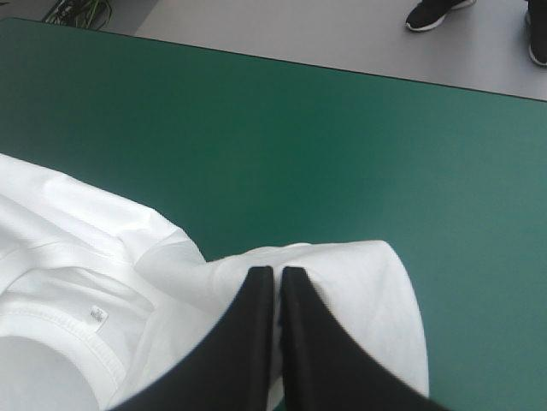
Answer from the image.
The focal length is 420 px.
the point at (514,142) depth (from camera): 393 millimetres
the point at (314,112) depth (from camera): 478 millimetres
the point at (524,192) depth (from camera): 368 millimetres
